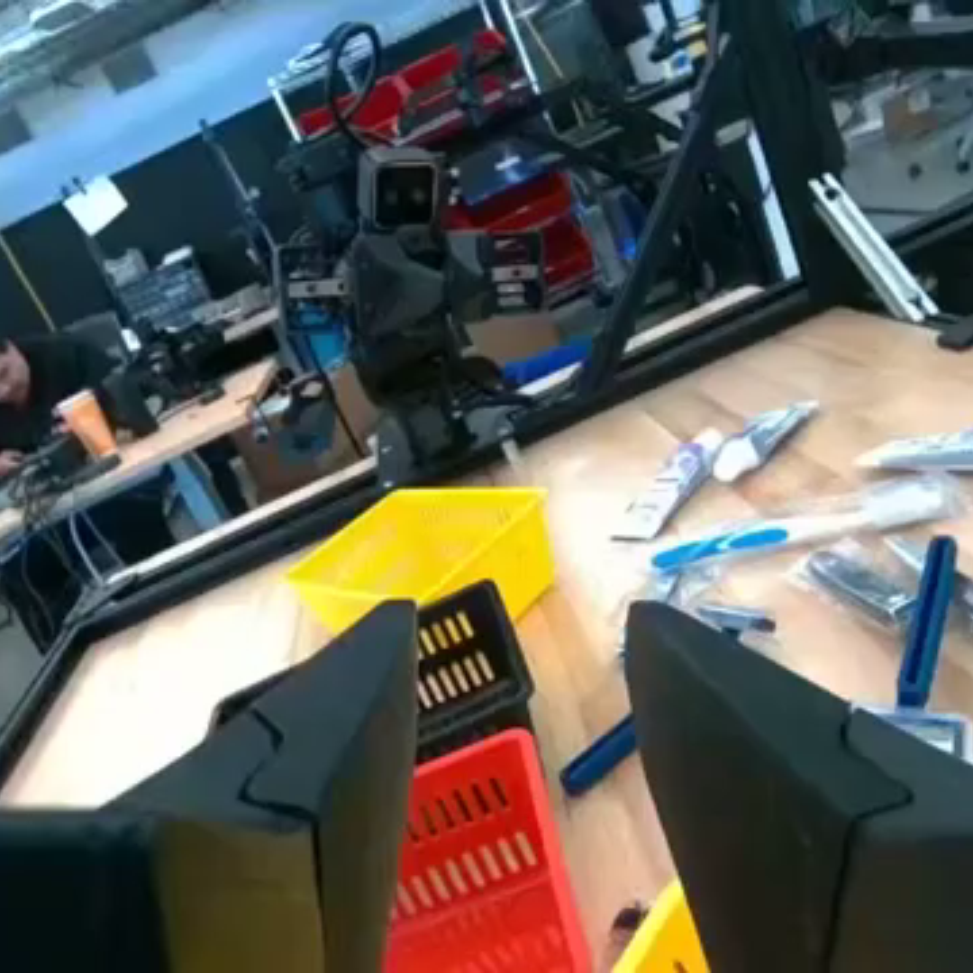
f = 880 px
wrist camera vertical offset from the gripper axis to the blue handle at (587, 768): Looking through the wrist camera, the vertical separation between the gripper's forward line and the blue handle at (587, 768) is 0.169m down.
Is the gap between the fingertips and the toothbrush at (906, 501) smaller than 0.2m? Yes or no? No.
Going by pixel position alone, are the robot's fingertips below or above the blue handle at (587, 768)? The robot's fingertips appear above the blue handle at (587, 768) in the camera image.
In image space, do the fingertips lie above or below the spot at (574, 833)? The fingertips appear above the spot at (574, 833) in the frame.
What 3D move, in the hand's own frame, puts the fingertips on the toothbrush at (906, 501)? In the end effector's own frame, reaching the toothbrush at (906, 501) takes a move of 0.209m right, 0.090m down and 0.296m forward.
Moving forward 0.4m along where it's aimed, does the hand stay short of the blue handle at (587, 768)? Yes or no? No.
